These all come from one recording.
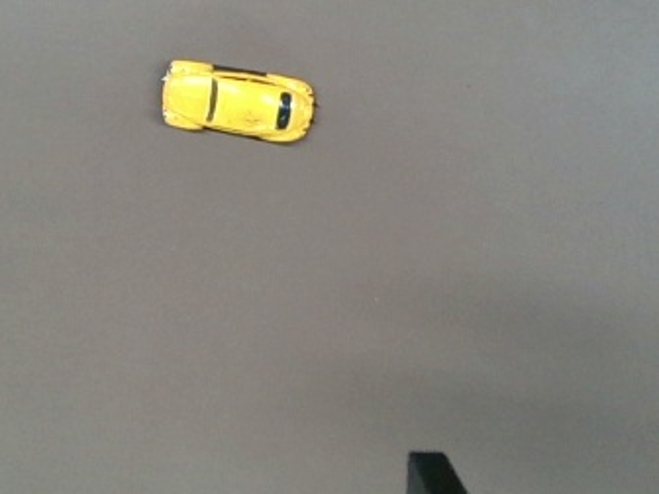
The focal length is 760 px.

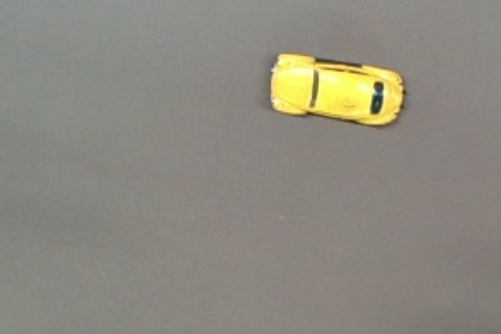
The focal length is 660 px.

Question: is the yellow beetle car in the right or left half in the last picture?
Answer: right

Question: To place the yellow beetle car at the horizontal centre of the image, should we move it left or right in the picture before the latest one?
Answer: right

